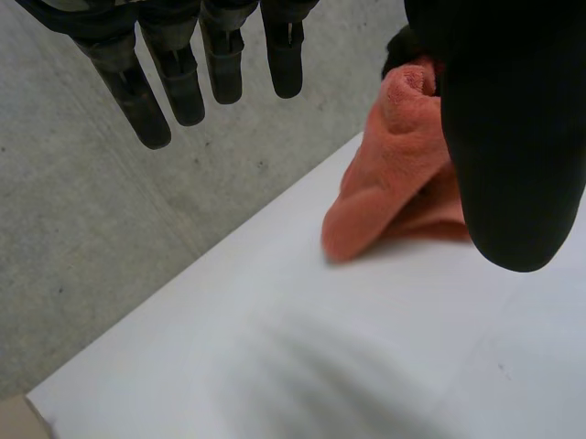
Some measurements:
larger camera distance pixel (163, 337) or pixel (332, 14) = pixel (332, 14)
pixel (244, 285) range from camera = 0.48 m
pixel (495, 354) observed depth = 0.22 m
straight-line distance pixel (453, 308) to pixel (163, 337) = 0.37 m
